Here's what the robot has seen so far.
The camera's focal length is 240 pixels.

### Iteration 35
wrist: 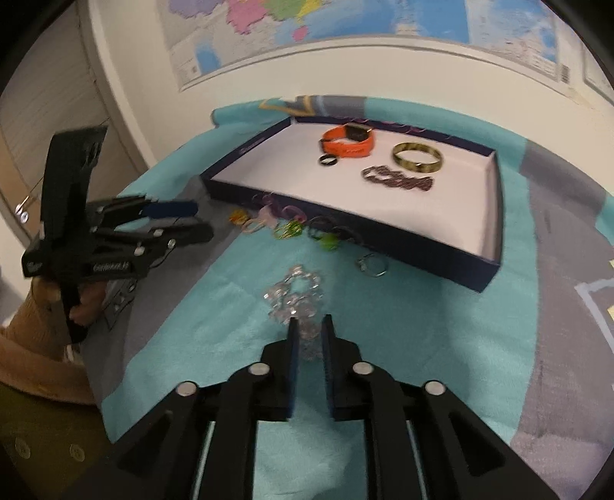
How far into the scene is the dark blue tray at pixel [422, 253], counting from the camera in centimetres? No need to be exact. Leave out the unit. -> 14
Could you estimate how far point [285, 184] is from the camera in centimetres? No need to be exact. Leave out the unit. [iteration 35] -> 24

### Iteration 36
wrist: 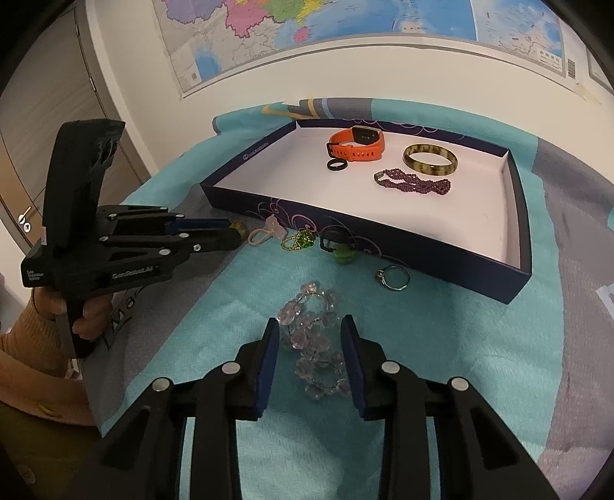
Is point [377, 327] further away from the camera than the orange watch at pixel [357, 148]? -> No
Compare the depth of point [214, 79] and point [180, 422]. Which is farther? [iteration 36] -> point [214, 79]

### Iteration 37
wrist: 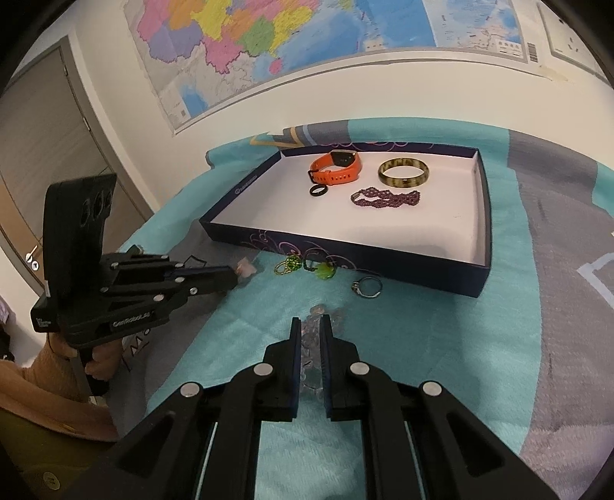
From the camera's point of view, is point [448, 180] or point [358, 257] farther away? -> point [448, 180]
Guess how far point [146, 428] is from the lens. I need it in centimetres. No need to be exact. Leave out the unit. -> 4
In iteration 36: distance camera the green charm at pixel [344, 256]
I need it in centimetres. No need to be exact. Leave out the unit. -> 15
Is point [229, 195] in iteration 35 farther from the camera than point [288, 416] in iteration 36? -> Yes
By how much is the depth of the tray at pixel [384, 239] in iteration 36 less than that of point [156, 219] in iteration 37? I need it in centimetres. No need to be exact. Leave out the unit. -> 30
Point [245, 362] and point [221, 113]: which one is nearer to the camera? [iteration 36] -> point [245, 362]
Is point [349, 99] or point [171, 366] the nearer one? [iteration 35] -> point [171, 366]
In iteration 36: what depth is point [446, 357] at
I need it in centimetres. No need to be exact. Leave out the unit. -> 10
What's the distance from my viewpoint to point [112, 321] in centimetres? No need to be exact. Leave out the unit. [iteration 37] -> 10
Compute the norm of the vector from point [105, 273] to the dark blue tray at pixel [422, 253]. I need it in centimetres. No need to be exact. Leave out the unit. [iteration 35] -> 21
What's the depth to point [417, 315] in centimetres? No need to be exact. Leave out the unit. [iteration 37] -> 14
